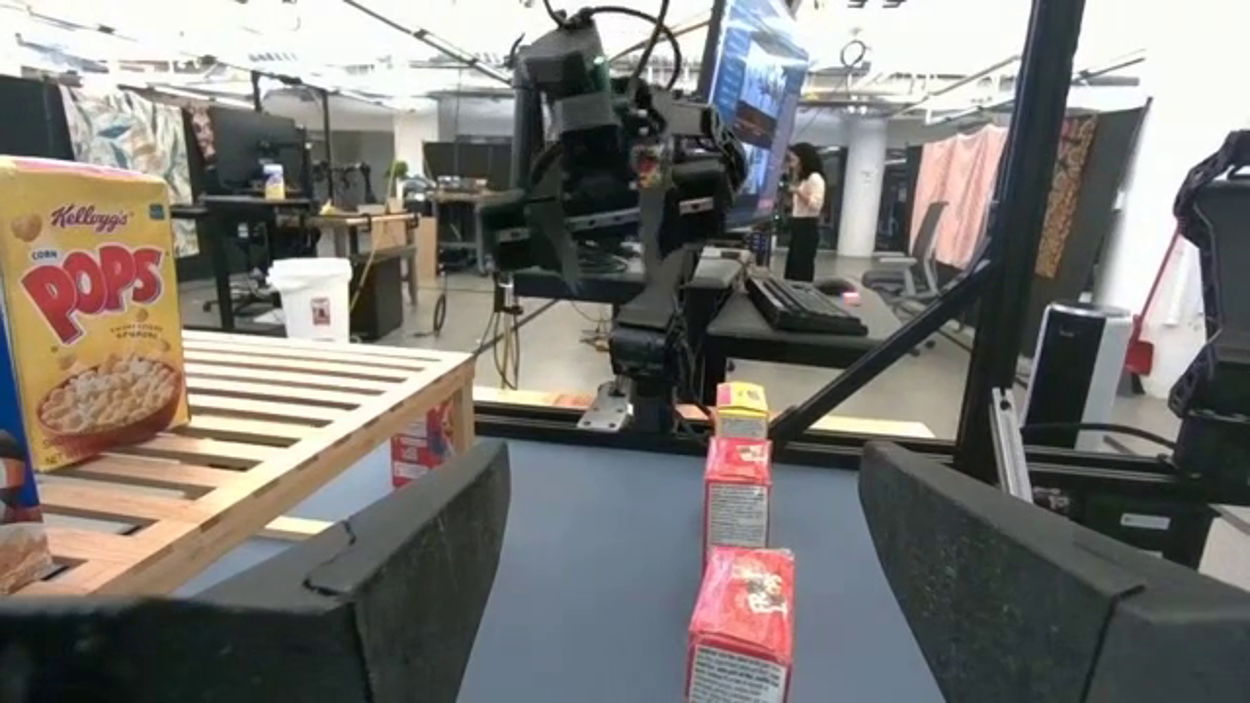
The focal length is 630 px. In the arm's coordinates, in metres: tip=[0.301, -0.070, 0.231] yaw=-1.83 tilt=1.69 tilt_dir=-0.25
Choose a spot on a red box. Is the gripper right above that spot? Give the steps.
Red box: at (739, 662)
Going straight down, the gripper lands: below the image
Offset right in the image ≈ 0.042 m
Offset up in the image ≈ 0.115 m
Image right, in the arm's axes = (cos(yaw), sin(yaw)) = (cos(-1.83), sin(-1.83)) = (-0.256, -0.967)
Image up, in the arm's axes = (-sin(yaw), cos(yaw)) = (0.967, -0.256)
Move = offset right × image right + offset up × image up = 0.042 × (-0.256, -0.967) + 0.115 × (0.967, -0.256) = (0.100, -0.070) m
Target = tip + move = (0.301, -0.070) + (0.100, -0.070) = (0.401, -0.140) m
Distance to move = √(0.100² + (-0.070)²) = 0.122 m
Lined up (within 0.02 m)? 0.122 ≥ 0.02, so no
